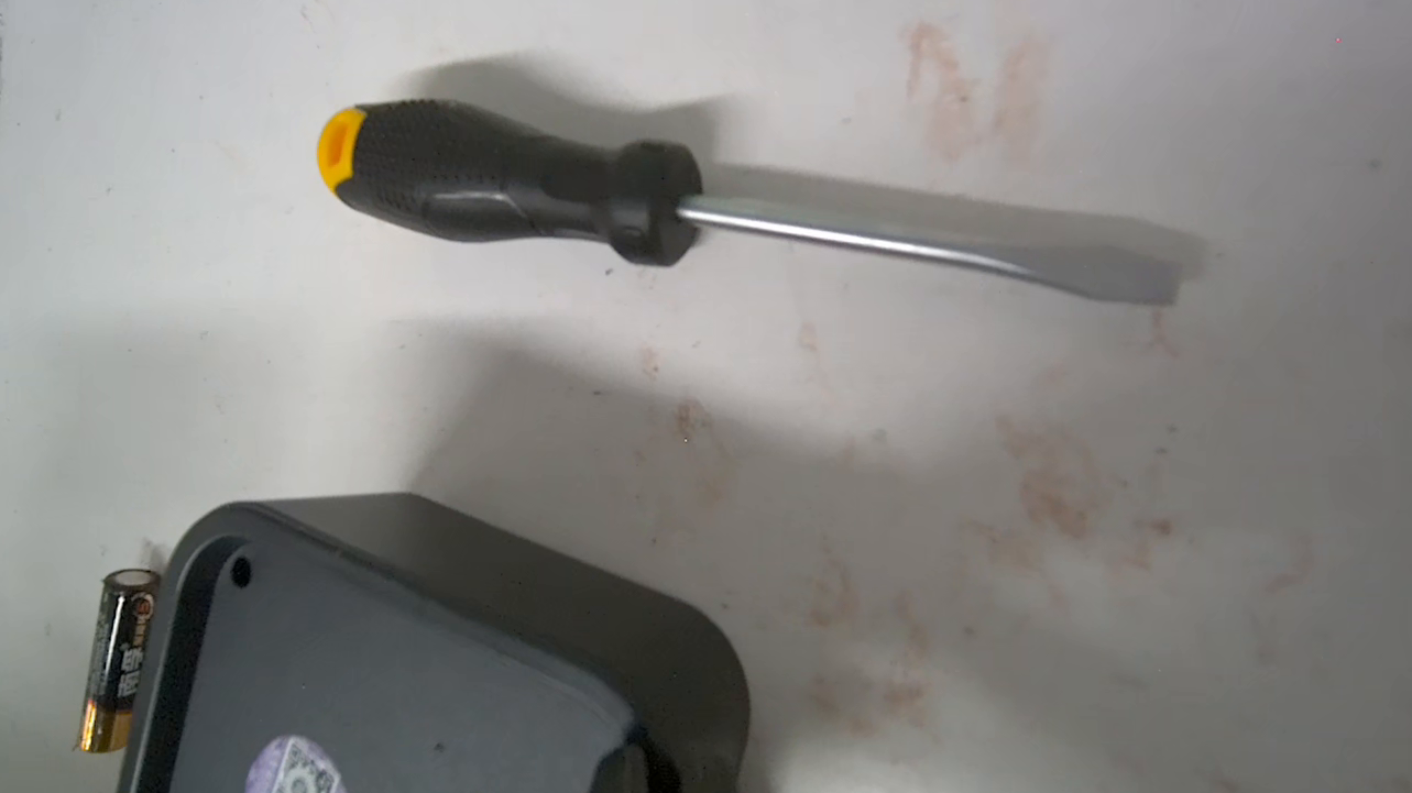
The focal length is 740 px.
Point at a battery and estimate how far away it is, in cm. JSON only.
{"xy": [113, 662], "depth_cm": 20.7}
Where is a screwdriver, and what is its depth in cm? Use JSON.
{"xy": [534, 182], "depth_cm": 12.7}
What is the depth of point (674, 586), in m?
0.135
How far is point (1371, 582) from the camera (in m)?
0.090
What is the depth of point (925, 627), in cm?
11.4
